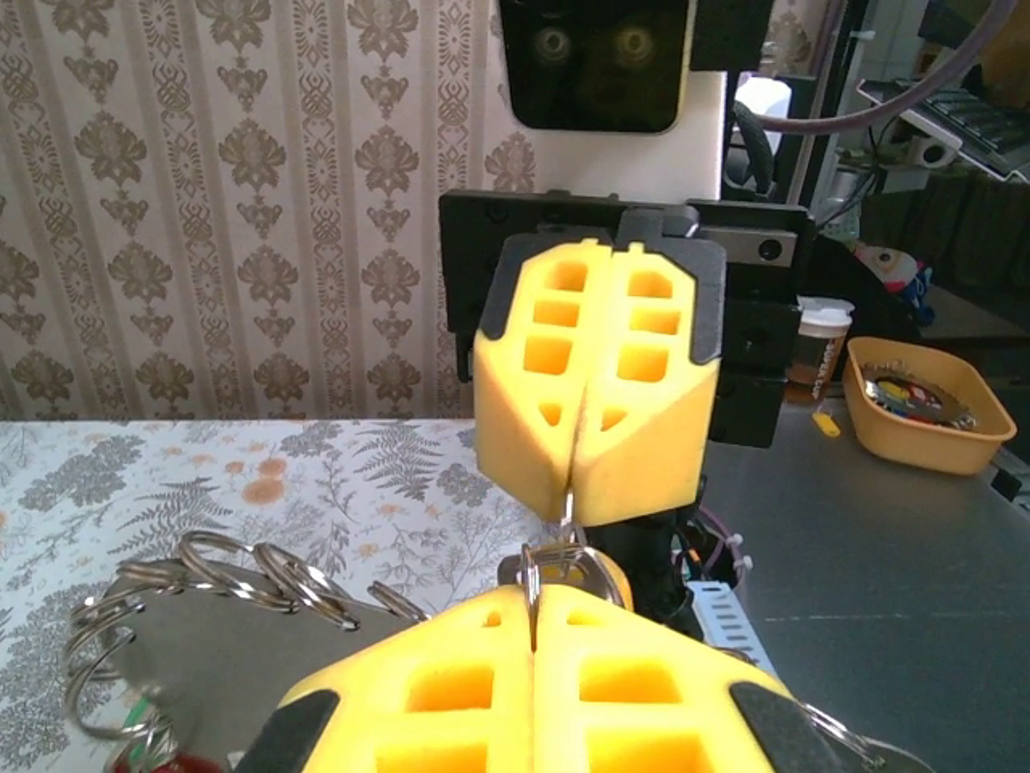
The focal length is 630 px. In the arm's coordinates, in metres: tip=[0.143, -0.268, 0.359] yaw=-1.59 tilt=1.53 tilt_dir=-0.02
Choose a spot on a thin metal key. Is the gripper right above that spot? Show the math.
Thin metal key: pixel (572, 504)
Where the gripper would land: below the image
Gap right in the image ≈ 0.008 m
Gap up in the image ≈ 0.023 m
Image right, in the arm's axes = (cos(yaw), sin(yaw)) = (cos(-1.59), sin(-1.59)) = (-0.019, -1.000)
Image up, in the arm's axes = (-sin(yaw), cos(yaw)) = (1.000, -0.019)
Move = gap right × image right + gap up × image up = 0.008 × (-0.019, -1.000) + 0.023 × (1.000, -0.019) = (0.023, -0.008) m
New position = tip + move = (0.143, -0.268) + (0.023, -0.008) = (0.166, -0.276) m
Length of the move = √(0.023² + (-0.008)²) = 0.024 m
Lined up (within 0.02 m)? 0.024 ≥ 0.02, so no
